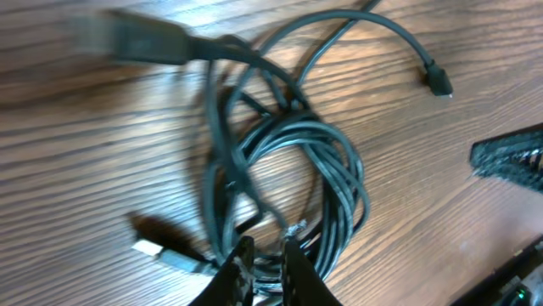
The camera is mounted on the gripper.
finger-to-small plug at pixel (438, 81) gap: 17.2 centimetres
